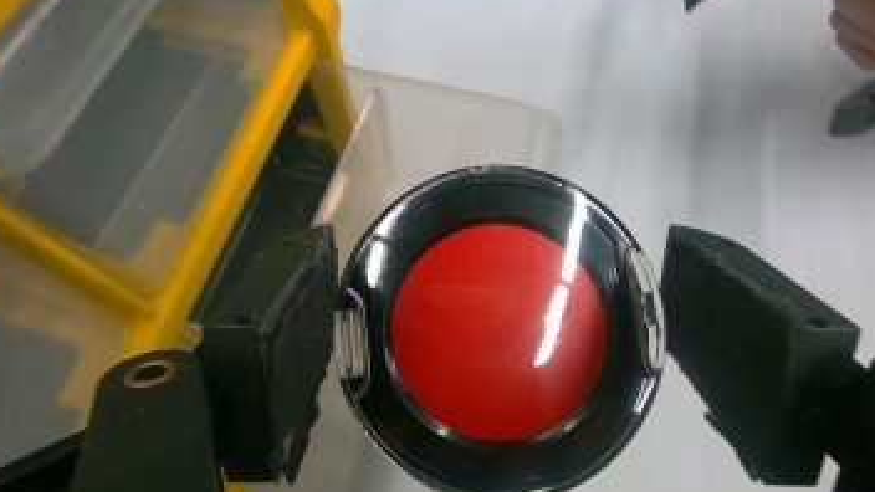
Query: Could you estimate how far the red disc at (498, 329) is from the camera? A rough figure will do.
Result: It's 9 cm away.
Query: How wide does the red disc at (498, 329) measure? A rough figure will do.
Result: I'd put it at 3 cm.
